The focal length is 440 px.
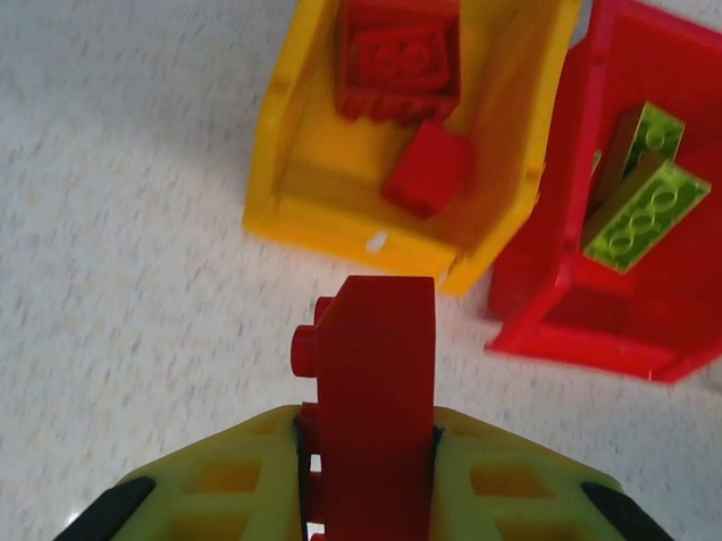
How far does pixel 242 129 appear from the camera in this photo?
0.802ft

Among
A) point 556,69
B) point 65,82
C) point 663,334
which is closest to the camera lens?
point 556,69

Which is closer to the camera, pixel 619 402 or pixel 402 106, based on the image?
pixel 402 106

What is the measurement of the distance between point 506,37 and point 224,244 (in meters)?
0.20

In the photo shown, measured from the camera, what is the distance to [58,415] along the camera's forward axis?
21.9 centimetres

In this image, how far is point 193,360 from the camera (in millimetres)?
234

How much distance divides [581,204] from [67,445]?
273 mm

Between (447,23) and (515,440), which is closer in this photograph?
(515,440)

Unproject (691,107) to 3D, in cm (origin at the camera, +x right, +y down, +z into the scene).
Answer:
(19.9, -9.8, 26.3)

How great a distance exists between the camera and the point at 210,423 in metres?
0.23

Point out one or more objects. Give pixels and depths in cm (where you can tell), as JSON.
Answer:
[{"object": "red bin", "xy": [536, 284], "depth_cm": 20.5}, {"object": "red brick", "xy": [378, 374], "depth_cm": 7.2}, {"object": "yellow bin", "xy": [287, 180]}]

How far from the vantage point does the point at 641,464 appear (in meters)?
0.29

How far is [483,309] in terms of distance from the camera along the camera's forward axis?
0.27 metres

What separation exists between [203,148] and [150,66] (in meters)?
0.05

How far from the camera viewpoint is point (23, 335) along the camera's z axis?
21.8 cm

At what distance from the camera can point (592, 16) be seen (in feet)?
0.68

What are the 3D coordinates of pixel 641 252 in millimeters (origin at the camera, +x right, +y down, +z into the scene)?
(167, -11, 261)

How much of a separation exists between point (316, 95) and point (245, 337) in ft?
0.46
